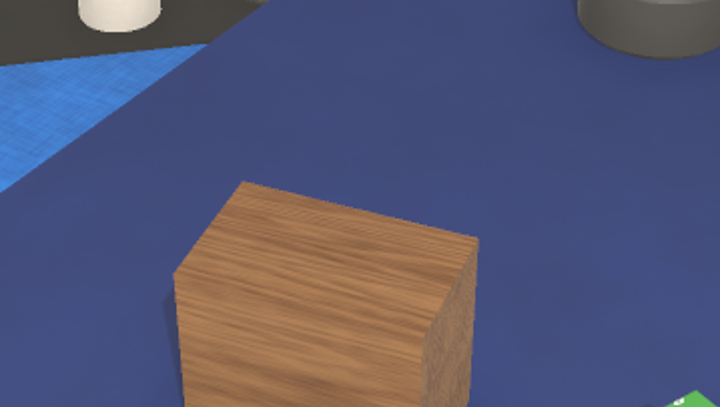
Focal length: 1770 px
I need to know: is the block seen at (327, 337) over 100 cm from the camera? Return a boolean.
false
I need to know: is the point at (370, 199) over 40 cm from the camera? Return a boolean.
true
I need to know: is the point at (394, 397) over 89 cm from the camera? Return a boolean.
false
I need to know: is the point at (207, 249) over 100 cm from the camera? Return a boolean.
false
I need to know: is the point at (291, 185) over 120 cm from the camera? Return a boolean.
false
